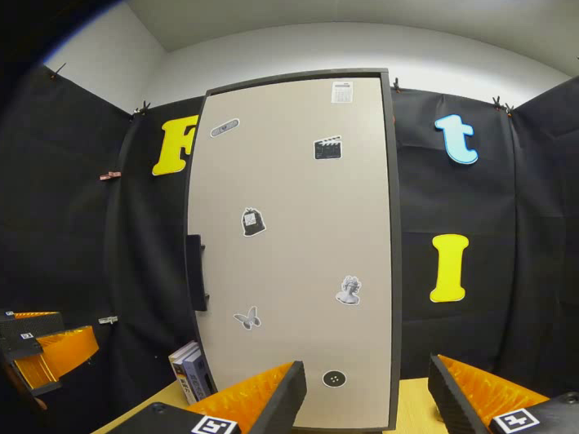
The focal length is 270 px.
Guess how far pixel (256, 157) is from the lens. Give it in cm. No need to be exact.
roughly 47 centimetres

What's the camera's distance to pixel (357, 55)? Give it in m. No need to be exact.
roughly 1.17 metres

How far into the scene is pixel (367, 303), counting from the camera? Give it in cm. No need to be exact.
roughly 39 centimetres

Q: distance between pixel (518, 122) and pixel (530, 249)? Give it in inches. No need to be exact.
roughly 30 inches

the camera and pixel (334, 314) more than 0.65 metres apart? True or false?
false

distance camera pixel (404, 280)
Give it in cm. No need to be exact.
roughly 94 centimetres

